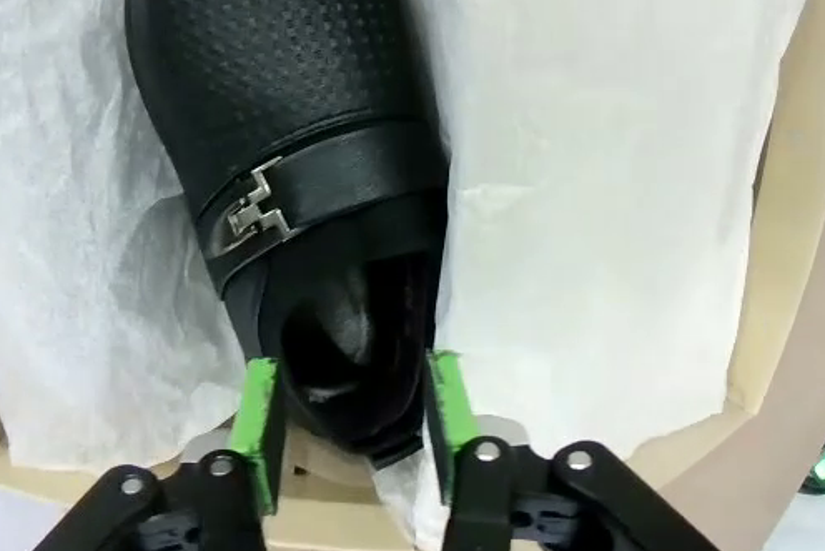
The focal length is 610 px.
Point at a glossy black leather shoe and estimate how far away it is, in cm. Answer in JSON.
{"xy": [273, 49], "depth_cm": 15.4}
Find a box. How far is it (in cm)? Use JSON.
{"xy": [727, 470], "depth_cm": 35.3}
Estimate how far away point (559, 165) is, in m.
0.175
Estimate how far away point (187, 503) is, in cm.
9.1
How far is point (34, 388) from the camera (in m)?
0.228
